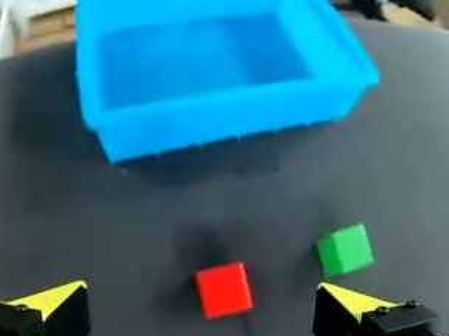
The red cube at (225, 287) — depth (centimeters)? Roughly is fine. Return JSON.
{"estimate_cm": 19}
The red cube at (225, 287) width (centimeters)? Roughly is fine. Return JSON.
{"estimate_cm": 3}
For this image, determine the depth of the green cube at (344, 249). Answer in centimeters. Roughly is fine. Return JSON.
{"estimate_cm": 20}
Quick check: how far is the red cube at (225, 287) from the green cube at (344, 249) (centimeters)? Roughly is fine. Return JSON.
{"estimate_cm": 9}
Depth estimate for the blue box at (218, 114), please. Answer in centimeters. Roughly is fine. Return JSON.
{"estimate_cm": 22}
